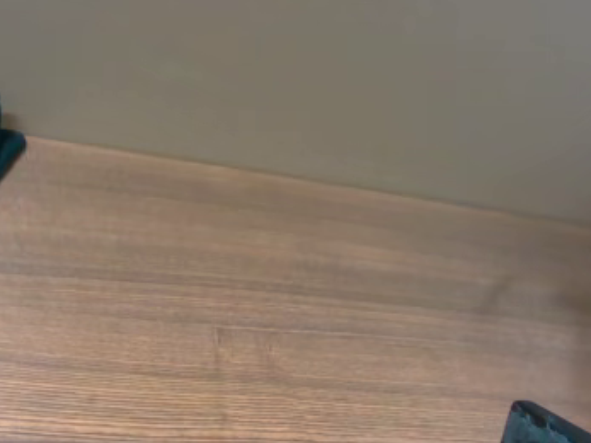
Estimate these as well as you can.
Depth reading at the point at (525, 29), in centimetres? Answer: about 58.9 centimeters
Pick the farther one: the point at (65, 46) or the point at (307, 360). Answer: the point at (65, 46)
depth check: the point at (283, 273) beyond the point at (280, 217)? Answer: no
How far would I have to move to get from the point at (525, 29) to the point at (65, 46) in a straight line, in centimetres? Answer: about 46.0 centimeters
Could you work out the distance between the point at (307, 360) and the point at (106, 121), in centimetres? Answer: about 34.4 centimeters
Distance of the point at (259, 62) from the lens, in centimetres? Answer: about 55.9 centimeters
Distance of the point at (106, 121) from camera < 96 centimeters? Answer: yes
